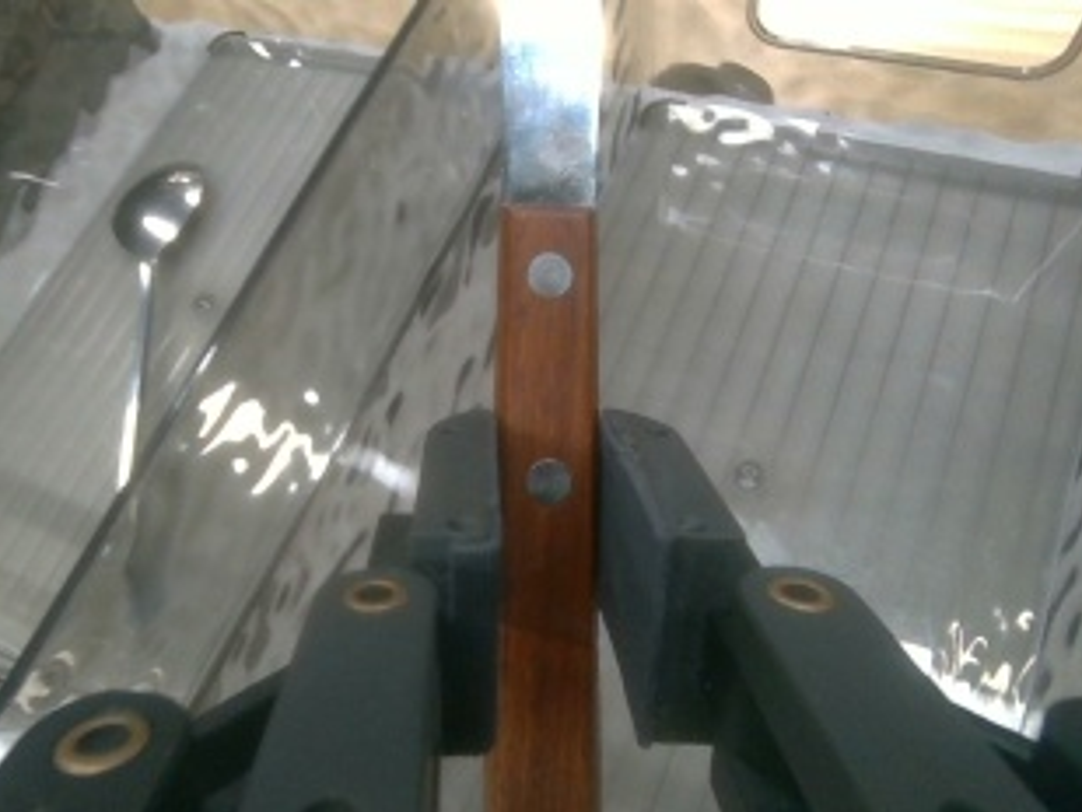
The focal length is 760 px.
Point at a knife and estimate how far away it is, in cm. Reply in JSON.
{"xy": [544, 757], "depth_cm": 8.7}
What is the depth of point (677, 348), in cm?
23.2
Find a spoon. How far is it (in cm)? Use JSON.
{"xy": [162, 201], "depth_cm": 30.0}
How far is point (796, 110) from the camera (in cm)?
25.6
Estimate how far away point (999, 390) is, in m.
0.209
